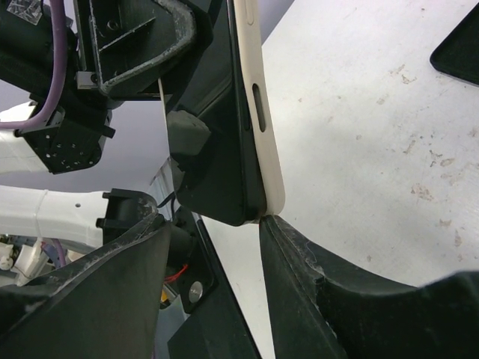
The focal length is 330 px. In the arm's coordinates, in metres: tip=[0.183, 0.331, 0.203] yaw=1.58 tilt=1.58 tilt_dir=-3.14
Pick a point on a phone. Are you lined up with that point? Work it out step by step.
Phone: at (223, 149)
Where the gripper would land if lowered straight down: (220, 222)
Error right in the image ≈ 0.021 m
Error up in the image ≈ 0.020 m
Image right, in the arm's axes = (cos(yaw), sin(yaw)) = (cos(1.58), sin(1.58)) = (-0.009, 1.000)
Image up, in the arm's axes = (-sin(yaw), cos(yaw)) = (-1.000, -0.009)
Move = error right * image right + error up * image up = 0.021 * (-0.009, 1.000) + 0.020 * (-1.000, -0.009) = (-0.020, 0.021) m
Target = tip + move = (0.183, 0.331) + (-0.020, 0.021) = (0.163, 0.352) m
Distance to move = sqrt((-0.020)^2 + 0.021^2) = 0.029 m
Lined up (within 0.02 m)? 0.029 >= 0.02, so no
